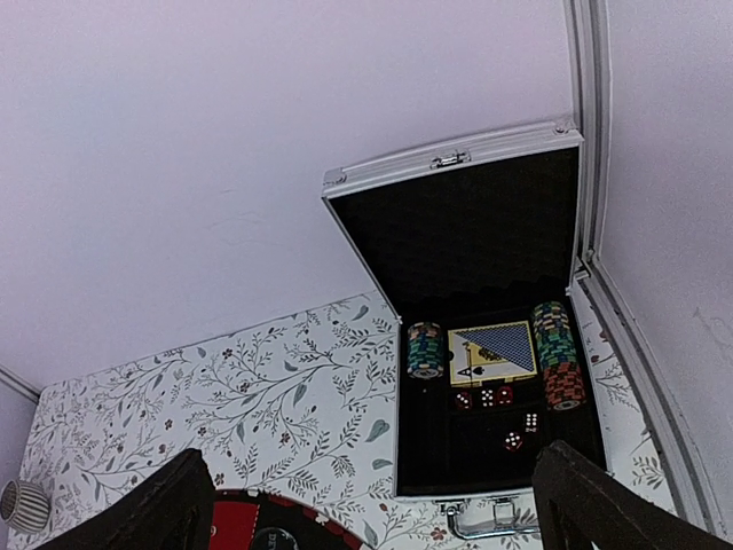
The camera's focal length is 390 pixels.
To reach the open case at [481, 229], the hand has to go right.
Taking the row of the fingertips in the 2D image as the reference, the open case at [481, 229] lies above it.
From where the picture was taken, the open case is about 33.6 cm away.
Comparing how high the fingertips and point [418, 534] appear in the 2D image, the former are higher.
